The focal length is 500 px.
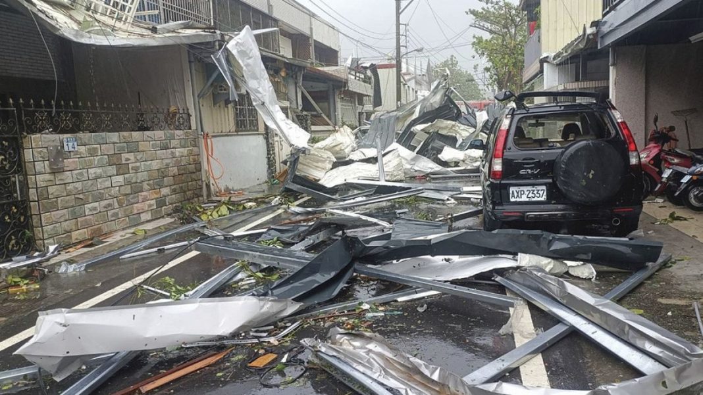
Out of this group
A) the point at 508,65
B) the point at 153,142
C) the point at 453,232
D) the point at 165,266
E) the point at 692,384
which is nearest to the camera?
the point at 692,384

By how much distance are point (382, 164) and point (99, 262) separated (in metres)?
7.99

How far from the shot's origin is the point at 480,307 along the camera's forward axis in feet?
15.0

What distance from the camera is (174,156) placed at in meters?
10.7

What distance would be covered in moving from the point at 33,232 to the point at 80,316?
5.00 meters

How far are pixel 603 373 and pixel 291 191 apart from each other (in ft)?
31.0

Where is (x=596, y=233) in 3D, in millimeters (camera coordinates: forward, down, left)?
(5848, 420, -2838)

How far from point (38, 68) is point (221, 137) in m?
4.15

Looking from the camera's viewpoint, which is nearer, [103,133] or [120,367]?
[120,367]

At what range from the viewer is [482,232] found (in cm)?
514

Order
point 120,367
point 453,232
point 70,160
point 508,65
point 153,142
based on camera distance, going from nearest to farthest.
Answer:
point 120,367
point 453,232
point 70,160
point 153,142
point 508,65

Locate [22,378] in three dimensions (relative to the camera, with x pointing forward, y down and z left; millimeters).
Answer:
(3566, 1281, 2327)

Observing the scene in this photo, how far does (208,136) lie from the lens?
1209 centimetres

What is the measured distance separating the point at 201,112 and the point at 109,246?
4.96 metres

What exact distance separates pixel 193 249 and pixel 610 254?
4.99 m

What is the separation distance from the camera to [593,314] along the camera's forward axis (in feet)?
12.5

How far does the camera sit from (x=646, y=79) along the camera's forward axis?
11.3 meters

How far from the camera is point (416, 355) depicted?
145 inches

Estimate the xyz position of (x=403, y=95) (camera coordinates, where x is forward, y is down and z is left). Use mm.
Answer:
(52281, -10585, -5429)

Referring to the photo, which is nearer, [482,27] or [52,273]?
[52,273]

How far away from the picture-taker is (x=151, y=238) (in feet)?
25.7

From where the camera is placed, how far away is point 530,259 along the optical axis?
4949mm

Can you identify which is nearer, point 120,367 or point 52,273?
point 120,367
